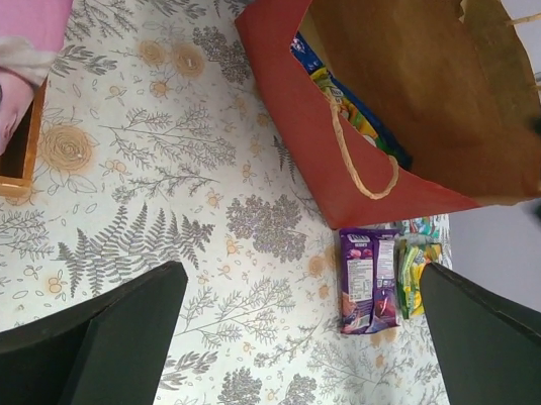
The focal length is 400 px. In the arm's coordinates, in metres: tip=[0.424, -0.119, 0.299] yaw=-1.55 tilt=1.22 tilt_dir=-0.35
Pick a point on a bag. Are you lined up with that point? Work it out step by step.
Bag: pixel (424, 44)
Where the gripper would land if lowered vertically: (76, 281)
Gap right in the picture ≈ 0.277 m
Gap up in the picture ≈ 0.274 m
Picture right, in the arm's axes = (cos(yaw), sin(yaw)) = (cos(-1.55), sin(-1.55)) = (0.021, -1.000)
Picture up, in the arm's axes = (-sin(yaw), cos(yaw)) = (1.000, 0.021)
Move = gap right × picture right + gap up × picture up = 0.277 × (0.021, -1.000) + 0.274 × (1.000, 0.021) = (0.280, -0.271) m
Goal = tip + move = (0.424, -0.119) + (0.280, -0.271) = (0.704, -0.390) m
Length of the move = √(0.280² + (-0.271)²) = 0.390 m
Lined up (within 0.02 m)? 0.390 ≥ 0.02, so no
